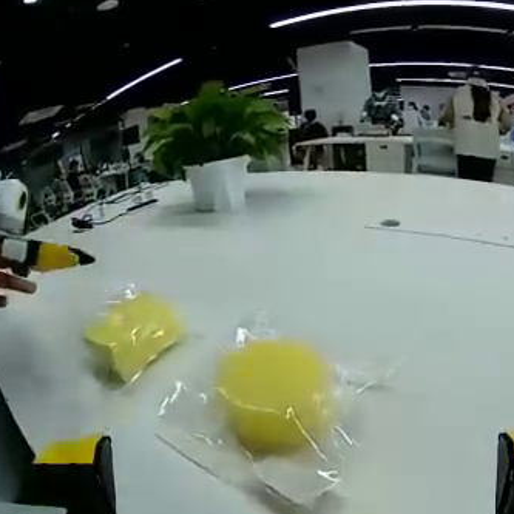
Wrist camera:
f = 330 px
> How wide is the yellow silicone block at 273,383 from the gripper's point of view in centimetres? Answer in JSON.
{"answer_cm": 7.3}
